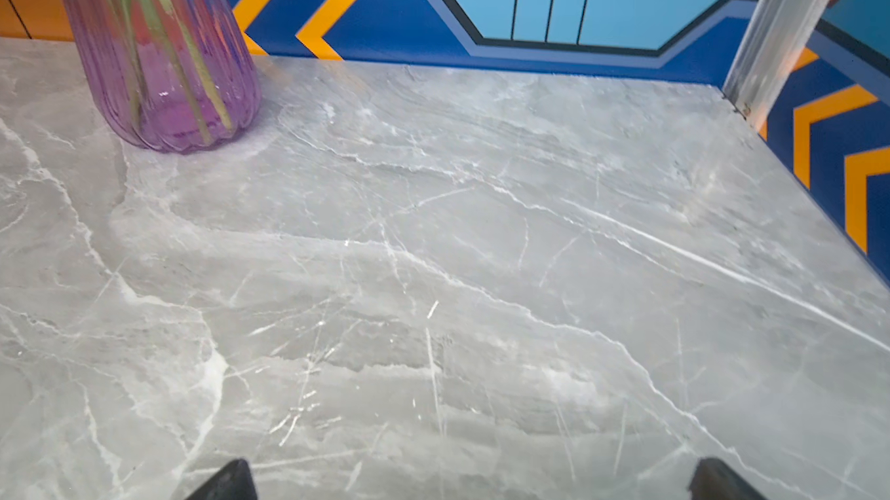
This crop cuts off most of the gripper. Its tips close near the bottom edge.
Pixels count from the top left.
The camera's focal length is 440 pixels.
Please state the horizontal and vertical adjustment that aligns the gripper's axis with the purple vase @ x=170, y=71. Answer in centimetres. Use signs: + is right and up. (-19.5, 4.3)
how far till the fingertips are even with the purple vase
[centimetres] 24.5
